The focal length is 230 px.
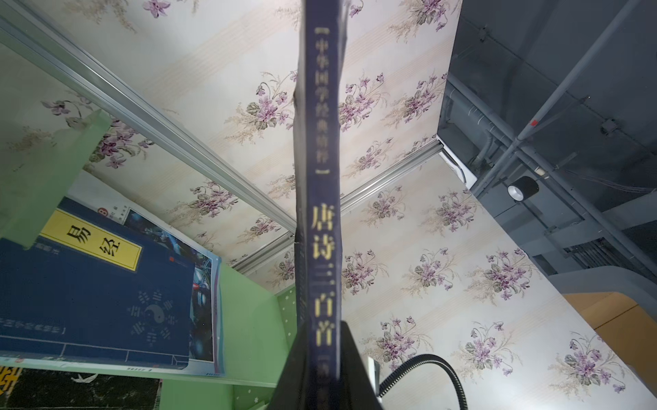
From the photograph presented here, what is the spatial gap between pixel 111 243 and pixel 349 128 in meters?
0.487

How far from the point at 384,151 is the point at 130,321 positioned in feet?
2.196

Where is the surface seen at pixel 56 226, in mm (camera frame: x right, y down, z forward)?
(-249, 21, 214)

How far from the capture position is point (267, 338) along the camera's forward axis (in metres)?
0.477

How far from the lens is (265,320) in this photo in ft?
1.641

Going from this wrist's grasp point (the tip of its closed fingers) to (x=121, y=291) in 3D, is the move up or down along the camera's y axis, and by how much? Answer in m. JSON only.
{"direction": "down", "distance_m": 0.037}

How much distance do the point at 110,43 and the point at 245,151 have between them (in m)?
0.240

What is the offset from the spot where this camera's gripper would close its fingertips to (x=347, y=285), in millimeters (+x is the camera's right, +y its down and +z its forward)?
(78, 199, 651)

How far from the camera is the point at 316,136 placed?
0.064m

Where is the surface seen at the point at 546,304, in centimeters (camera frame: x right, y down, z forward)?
(59.2, 25.3, 60.9)

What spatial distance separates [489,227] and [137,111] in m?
0.859

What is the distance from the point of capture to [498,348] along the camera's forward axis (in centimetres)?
60.4

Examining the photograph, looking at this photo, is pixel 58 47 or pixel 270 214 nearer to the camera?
pixel 58 47

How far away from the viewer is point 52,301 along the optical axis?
18.9 cm

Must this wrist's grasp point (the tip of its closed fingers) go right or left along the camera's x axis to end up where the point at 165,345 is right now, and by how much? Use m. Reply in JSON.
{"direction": "left", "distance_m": 0.175}

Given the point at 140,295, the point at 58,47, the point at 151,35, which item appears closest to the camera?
the point at 58,47

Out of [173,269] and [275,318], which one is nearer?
[173,269]

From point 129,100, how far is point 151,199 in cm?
25.8

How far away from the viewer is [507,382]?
0.577 m

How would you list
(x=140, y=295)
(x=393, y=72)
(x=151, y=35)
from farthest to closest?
(x=393, y=72) → (x=151, y=35) → (x=140, y=295)

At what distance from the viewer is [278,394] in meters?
0.060

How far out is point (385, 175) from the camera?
0.802 metres

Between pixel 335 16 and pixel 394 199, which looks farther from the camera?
pixel 394 199

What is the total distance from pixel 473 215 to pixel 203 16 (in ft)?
2.628

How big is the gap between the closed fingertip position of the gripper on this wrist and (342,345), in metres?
0.020

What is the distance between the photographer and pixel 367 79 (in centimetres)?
48.9

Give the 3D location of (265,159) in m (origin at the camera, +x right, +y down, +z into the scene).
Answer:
(-0.132, -0.091, 0.519)
